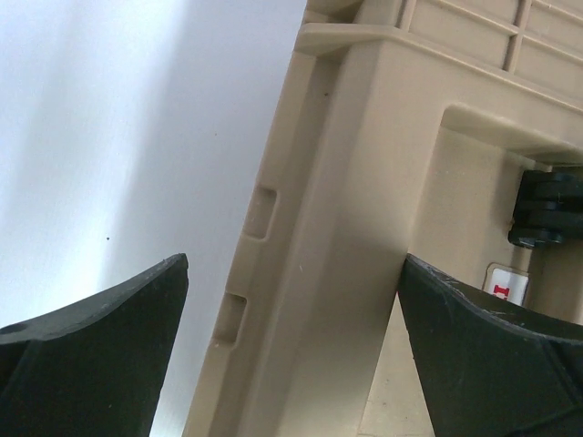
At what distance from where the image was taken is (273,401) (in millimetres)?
126

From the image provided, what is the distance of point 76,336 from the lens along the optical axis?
77 mm

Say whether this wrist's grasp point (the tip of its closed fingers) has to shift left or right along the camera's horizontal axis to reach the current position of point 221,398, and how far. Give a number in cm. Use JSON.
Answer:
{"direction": "left", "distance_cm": 2.6}

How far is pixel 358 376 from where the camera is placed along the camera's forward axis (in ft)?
0.420

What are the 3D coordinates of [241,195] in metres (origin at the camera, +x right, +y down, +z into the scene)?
(-0.046, -0.027, 0.334)

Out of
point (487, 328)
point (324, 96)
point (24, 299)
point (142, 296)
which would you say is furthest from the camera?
point (24, 299)

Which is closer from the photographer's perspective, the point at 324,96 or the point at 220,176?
the point at 324,96

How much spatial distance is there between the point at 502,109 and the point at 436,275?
7.0cm

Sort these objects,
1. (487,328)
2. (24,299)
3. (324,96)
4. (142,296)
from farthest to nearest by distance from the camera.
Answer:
1. (24,299)
2. (324,96)
3. (142,296)
4. (487,328)

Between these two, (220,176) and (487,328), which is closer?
(487,328)

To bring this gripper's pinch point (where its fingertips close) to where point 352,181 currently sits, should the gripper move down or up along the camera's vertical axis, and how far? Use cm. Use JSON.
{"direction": "up", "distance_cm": 3.2}

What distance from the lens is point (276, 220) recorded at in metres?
0.144

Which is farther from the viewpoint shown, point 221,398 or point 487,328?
point 221,398

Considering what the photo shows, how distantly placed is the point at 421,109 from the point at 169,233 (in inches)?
10.13

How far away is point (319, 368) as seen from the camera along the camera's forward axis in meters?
0.125

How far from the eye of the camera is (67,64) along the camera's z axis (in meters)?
0.311

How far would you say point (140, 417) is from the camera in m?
0.107

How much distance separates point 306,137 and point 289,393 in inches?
3.77

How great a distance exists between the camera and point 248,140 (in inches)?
13.20

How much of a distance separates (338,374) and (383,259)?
44 millimetres

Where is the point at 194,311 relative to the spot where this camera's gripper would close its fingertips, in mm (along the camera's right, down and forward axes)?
(-86, 61, 176)

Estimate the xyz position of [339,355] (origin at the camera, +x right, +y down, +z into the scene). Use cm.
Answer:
(1.7, 4.6, 12.6)

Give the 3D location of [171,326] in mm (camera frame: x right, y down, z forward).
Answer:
(-44, 38, 133)

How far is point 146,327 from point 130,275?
9.03 inches

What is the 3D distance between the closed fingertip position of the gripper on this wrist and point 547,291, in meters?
0.114

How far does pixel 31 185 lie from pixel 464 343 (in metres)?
0.352

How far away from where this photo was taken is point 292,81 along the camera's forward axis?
0.468ft
